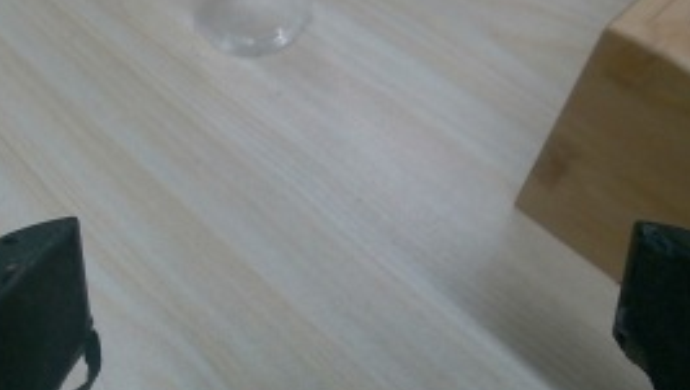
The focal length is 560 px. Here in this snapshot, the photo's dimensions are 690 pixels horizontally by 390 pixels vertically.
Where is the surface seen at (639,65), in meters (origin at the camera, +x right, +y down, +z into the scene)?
(0.062, -0.027, 0.123)

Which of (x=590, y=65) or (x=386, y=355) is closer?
(x=590, y=65)

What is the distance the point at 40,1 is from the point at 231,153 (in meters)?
0.127

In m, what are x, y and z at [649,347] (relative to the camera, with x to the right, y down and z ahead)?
(0.045, 0.023, 0.086)

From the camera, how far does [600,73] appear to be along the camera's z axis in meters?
0.131

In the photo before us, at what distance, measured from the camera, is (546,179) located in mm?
167

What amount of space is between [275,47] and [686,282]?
0.176 m

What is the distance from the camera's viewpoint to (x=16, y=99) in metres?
0.209

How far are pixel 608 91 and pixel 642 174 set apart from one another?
0.024 metres

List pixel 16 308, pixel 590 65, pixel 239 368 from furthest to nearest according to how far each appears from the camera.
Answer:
pixel 239 368, pixel 590 65, pixel 16 308

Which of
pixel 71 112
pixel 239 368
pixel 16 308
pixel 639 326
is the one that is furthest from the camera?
pixel 71 112

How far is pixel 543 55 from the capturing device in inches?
8.72

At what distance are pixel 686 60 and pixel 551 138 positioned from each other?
0.137 feet

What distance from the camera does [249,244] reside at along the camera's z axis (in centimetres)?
17.8

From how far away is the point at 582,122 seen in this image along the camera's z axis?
14.4 centimetres

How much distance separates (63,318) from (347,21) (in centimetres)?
18.3

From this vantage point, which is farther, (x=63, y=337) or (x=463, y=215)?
(x=463, y=215)

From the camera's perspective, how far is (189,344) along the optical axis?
0.160 m

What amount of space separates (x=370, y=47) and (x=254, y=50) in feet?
0.151

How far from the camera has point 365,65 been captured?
21.8cm

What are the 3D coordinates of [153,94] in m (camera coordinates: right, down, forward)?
(-0.074, -0.039, 0.211)

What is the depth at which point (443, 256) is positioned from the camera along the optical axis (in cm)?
17.6

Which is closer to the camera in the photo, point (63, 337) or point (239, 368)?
point (63, 337)
